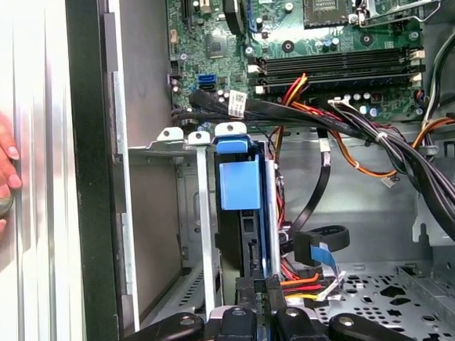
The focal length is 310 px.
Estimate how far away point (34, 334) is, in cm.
35.7
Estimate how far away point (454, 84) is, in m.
0.294
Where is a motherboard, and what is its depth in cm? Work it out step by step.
Pixel: (247, 35)
Opposite edges: (169, 49), (420, 49)
Apparent span = 420 - 169 = 251 px
Physical span: about 24.1 cm
Depth = focal length * physical span / apparent span = 310 * 24.1 / 251 = 29.8 cm
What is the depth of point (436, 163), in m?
0.260
